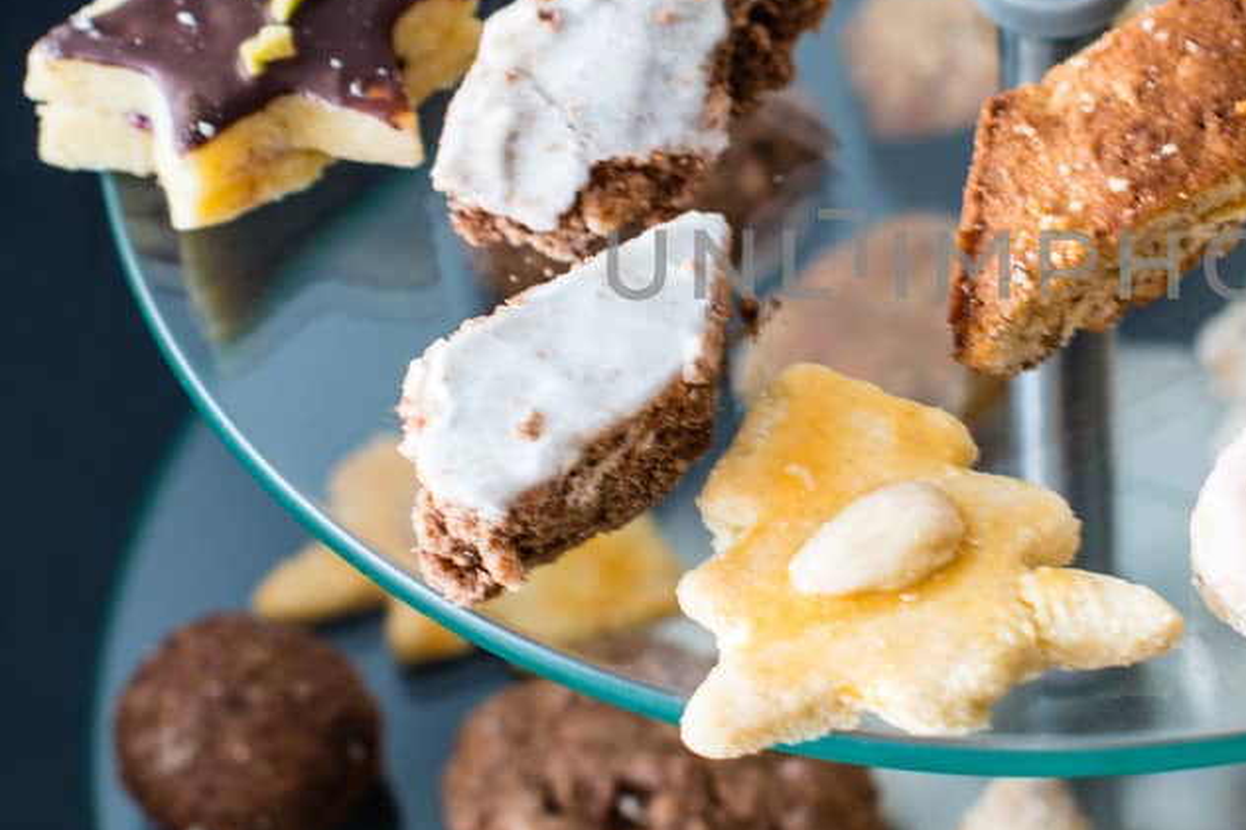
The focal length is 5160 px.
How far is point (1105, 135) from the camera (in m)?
0.547
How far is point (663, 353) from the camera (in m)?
0.524
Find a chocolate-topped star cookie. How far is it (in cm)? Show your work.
Pixel: (247, 50)
Edges: (30, 91), (474, 6)
Apparent size = √((474 − 30)² + (91 − 6)²) = 452 px
Real size ≈ 4.9 cm
Distance from the camera = focal length × real size ÷ apparent size = 5160 × 4.9 ÷ 452 = 55.9 cm
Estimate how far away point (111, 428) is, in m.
0.742
